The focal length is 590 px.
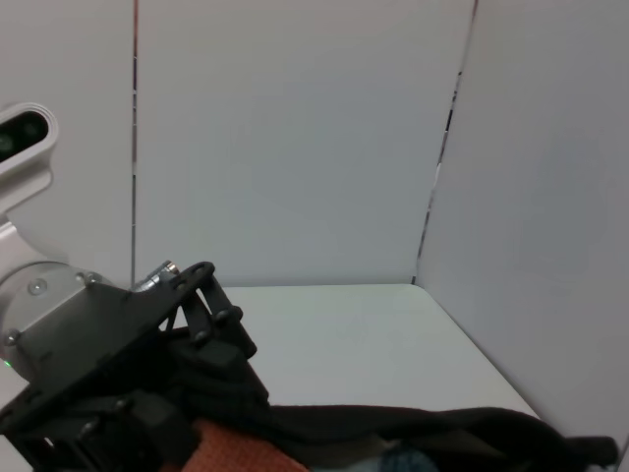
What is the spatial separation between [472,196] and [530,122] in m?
0.132

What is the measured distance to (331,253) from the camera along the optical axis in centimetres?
83.3

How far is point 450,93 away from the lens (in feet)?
2.551

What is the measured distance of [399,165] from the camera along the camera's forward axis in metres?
0.803

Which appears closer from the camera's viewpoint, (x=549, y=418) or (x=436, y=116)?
(x=549, y=418)

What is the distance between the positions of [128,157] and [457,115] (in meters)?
0.418

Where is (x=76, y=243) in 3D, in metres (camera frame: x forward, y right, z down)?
(0.726, -0.297, 0.007)

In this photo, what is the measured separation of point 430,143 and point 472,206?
107mm

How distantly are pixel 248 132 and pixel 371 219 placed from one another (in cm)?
21.5

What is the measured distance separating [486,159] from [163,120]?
1.270ft

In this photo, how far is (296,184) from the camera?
0.774 m

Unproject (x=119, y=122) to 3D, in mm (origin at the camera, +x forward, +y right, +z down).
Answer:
(682, -230, -131)

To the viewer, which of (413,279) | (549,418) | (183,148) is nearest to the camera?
(549,418)

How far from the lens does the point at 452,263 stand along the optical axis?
80.2 centimetres

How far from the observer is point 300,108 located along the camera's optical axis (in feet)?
2.400

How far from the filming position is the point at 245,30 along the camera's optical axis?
0.676 meters

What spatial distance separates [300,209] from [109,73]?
11.12 inches

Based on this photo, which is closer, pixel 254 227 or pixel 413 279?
pixel 254 227

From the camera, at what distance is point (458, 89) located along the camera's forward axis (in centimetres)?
77.7

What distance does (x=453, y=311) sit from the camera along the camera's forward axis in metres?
0.802

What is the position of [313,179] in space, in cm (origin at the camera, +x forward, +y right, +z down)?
(77.7, -1.1, -7.6)

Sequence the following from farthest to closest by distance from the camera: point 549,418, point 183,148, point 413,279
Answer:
point 413,279 → point 183,148 → point 549,418

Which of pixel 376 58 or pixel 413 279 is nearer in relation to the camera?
pixel 376 58
